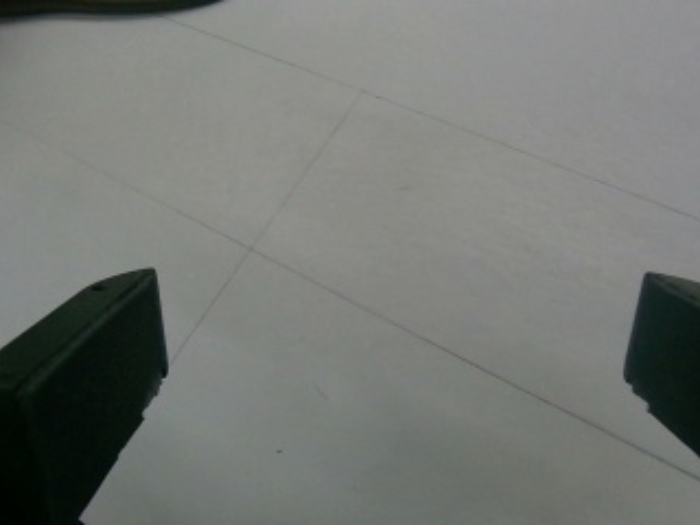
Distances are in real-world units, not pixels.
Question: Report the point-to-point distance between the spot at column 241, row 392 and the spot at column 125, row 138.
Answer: Approximately 5.3 inches.

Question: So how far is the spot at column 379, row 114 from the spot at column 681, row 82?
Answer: Approximately 5.4 inches.

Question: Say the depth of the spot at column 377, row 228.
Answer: Approximately 7.6 inches.

